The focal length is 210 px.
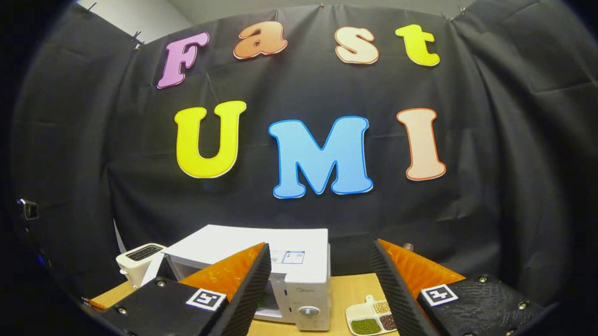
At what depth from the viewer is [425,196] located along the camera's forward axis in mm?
657

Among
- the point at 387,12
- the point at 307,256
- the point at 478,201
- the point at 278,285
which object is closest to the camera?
the point at 278,285

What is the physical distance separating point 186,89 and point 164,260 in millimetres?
717

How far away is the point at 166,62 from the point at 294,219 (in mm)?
990

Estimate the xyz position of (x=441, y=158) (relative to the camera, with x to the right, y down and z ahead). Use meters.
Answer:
(0.534, -0.035, 0.649)

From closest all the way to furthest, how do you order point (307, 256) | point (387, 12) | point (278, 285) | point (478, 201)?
point (278, 285)
point (307, 256)
point (478, 201)
point (387, 12)

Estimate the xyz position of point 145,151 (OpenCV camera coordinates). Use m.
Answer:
(-0.673, -0.071, 0.724)

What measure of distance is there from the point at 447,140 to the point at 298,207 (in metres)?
0.638

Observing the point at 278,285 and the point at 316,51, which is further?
the point at 316,51

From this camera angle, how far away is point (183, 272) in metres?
0.434

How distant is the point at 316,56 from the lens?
27.30 inches

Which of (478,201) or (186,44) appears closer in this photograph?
(478,201)

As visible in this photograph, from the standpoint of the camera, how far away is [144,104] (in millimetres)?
718

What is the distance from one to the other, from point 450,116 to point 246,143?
0.797 metres

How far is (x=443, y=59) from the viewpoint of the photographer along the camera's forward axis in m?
0.629

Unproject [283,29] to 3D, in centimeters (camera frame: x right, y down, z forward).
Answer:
(-8.4, -65.9, 69.5)

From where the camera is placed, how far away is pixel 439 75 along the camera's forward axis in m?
0.643

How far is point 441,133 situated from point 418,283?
77.7cm

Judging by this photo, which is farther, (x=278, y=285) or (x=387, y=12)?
(x=387, y=12)

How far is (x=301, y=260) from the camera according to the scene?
41.8 centimetres

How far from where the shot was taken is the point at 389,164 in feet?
2.256

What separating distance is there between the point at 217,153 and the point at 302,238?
0.441m

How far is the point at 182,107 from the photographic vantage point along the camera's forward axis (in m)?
0.714
